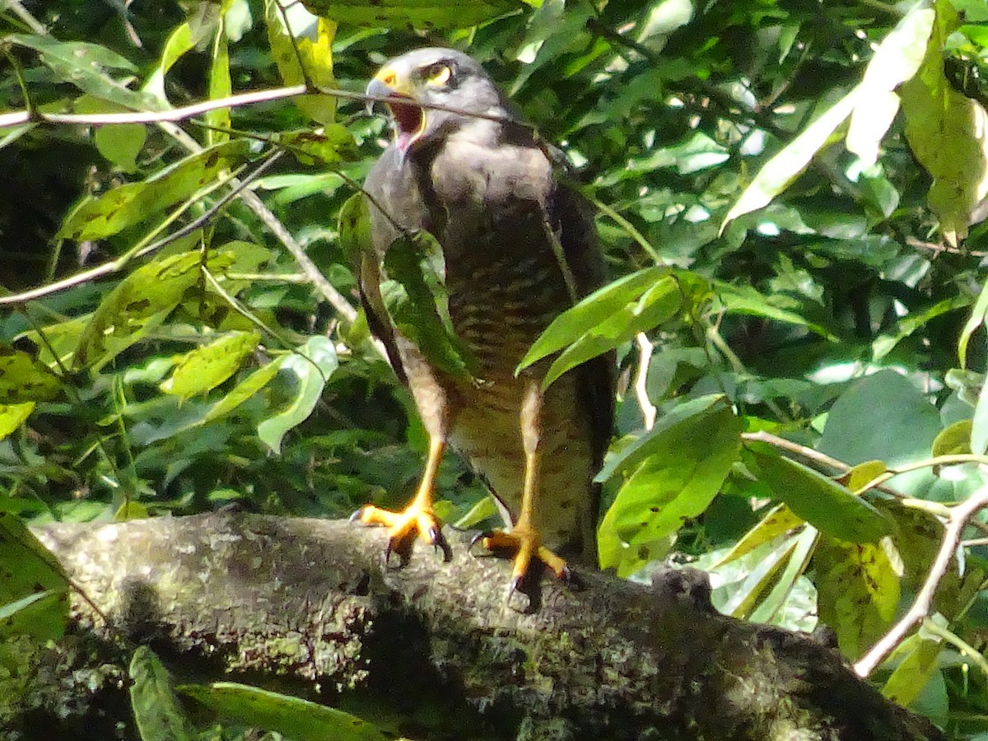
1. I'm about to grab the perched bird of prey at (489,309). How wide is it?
15.7 centimeters.
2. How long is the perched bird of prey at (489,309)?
36.7 centimeters.
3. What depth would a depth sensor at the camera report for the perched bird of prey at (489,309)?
99.7 centimeters.
